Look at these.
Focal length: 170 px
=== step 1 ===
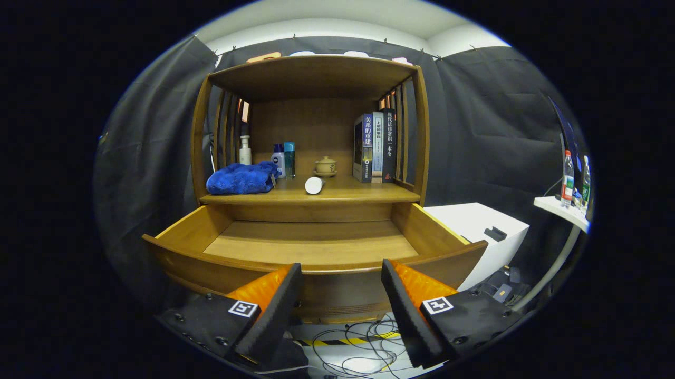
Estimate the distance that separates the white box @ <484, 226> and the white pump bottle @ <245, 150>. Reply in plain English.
The actual distance between the white box @ <484, 226> and the white pump bottle @ <245, 150> is close to 0.979 meters.
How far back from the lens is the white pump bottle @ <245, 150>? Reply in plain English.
The camera sees the white pump bottle @ <245, 150> at a depth of 0.521 meters.
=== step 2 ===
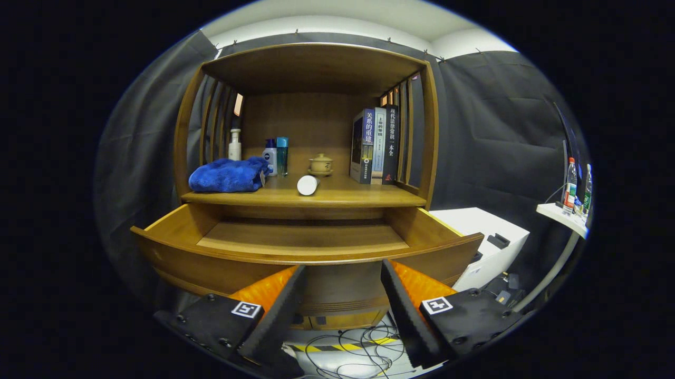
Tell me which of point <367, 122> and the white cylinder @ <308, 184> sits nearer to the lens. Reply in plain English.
In this photo, of point <367, 122> and the white cylinder @ <308, 184>, the one closer to the camera is the white cylinder @ <308, 184>.
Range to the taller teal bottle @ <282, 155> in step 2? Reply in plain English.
From the look of it, the taller teal bottle @ <282, 155> in step 2 is 0.518 meters from the camera.
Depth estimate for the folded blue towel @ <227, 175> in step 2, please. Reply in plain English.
The folded blue towel @ <227, 175> in step 2 appears at a camera distance of 0.304 meters.
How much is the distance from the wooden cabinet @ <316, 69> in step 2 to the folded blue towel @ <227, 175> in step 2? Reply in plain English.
The 3D distance between the wooden cabinet @ <316, 69> in step 2 and the folded blue towel @ <227, 175> in step 2 comes to 0.390 meters.
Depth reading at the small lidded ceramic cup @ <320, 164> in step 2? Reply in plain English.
The depth of the small lidded ceramic cup @ <320, 164> in step 2 is 0.550 meters.
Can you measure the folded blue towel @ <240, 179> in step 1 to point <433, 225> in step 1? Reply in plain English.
The distance separating the folded blue towel @ <240, 179> in step 1 and point <433, 225> in step 1 is roughly 0.441 meters.
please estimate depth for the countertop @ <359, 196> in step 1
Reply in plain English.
From the look of it, the countertop @ <359, 196> in step 1 is 0.387 meters from the camera.
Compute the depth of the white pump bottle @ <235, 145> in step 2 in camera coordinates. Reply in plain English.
In camera coordinates, the white pump bottle @ <235, 145> in step 2 has a depth of 0.461 meters.
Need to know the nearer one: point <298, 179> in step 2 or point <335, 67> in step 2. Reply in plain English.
Between point <335, 67> in step 2 and point <298, 179> in step 2, the nearer to the camera turns out to be point <335, 67> in step 2.
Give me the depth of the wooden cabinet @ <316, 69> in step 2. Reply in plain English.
The z-distance from the camera to the wooden cabinet @ <316, 69> in step 2 is 0.340 meters.
